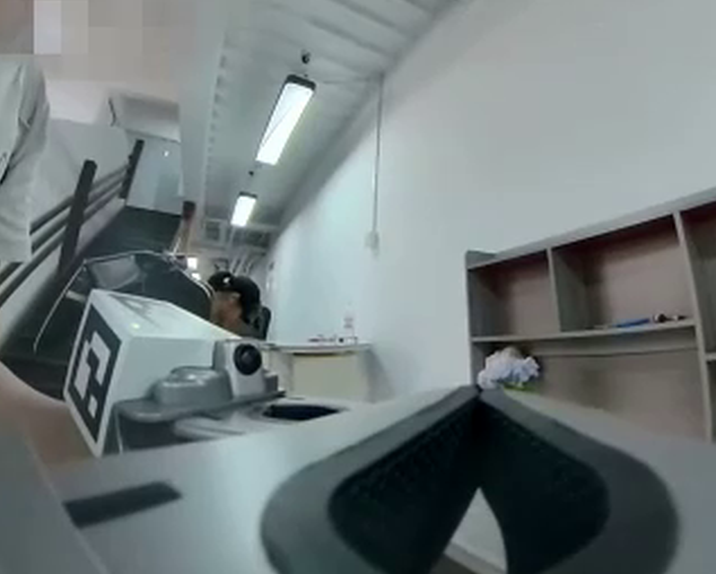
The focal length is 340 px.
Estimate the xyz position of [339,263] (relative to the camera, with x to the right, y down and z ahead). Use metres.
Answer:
(-0.123, -0.157, 2.405)

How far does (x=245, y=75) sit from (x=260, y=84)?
136 millimetres

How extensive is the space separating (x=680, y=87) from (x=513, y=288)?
71.0 centimetres

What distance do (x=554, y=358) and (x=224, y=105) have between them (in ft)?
9.803

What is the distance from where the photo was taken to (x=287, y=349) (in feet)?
4.786

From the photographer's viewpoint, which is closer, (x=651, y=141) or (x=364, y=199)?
(x=651, y=141)

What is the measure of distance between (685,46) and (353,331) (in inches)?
76.26

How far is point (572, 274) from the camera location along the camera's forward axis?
2.278 feet

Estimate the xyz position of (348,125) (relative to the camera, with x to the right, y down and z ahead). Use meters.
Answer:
(-0.134, -1.265, 2.639)

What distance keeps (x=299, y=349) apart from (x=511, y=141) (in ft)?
3.655

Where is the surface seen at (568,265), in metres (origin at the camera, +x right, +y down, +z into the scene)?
(0.478, -0.038, 0.690)

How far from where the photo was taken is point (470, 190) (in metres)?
1.164

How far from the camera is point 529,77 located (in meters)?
0.901

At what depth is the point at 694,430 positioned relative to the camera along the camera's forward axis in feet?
1.468

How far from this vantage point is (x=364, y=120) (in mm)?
2311

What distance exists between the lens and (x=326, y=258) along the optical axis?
269.0cm

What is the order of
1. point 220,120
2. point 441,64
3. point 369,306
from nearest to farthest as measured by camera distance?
point 441,64 < point 369,306 < point 220,120

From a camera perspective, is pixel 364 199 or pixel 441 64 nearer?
pixel 441 64

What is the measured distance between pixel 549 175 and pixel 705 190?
1.482 feet

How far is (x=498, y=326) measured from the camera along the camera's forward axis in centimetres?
93.8

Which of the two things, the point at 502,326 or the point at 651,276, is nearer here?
the point at 651,276

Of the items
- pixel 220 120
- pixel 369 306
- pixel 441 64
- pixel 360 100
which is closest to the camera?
pixel 441 64

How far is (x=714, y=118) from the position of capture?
382 mm
